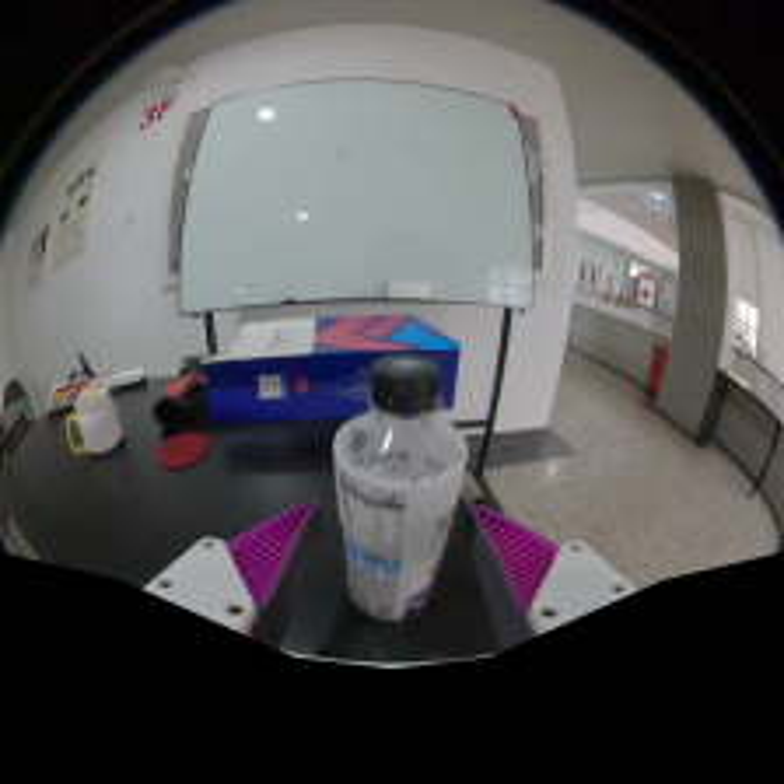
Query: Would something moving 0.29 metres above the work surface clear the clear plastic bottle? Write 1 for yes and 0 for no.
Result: 1
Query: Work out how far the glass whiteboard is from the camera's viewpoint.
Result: 0.784 metres
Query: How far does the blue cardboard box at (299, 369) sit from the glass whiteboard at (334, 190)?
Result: 0.678 metres
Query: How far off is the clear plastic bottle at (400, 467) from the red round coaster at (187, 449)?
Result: 0.378 metres
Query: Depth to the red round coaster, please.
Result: 0.359 metres
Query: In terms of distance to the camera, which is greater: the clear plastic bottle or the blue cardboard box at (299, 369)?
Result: the blue cardboard box
